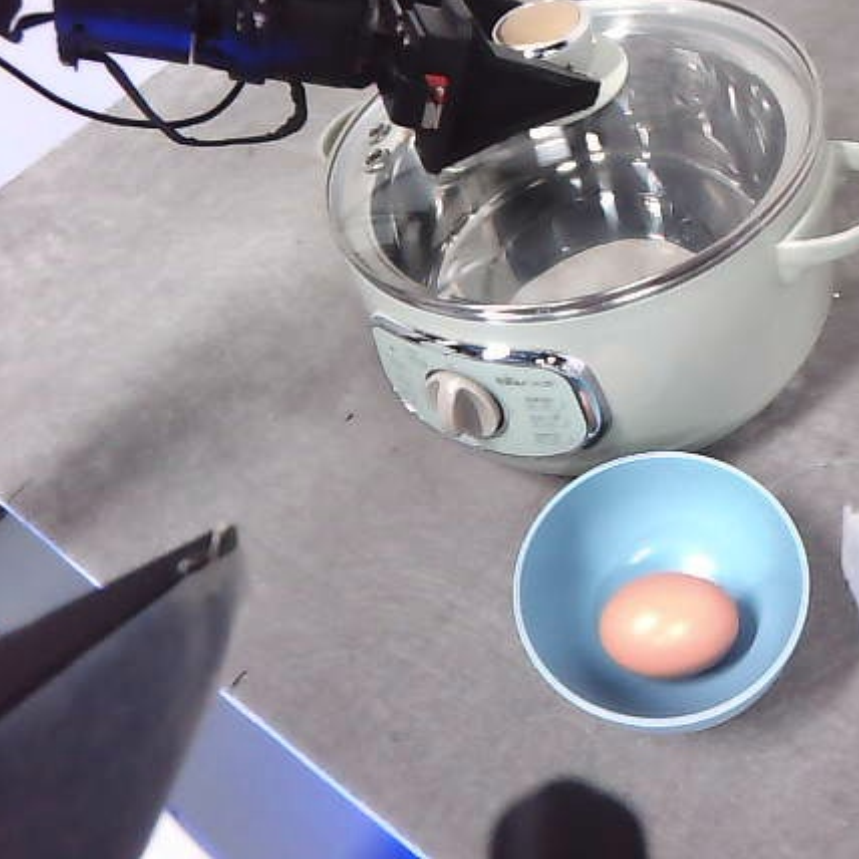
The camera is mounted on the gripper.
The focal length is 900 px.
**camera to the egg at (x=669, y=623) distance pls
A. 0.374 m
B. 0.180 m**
A.

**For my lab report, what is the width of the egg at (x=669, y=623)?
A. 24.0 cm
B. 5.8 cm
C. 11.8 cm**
B.

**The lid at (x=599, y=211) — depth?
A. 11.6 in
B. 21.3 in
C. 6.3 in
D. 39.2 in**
B.

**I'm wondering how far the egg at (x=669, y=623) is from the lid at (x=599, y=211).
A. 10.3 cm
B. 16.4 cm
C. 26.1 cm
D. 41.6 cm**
C.

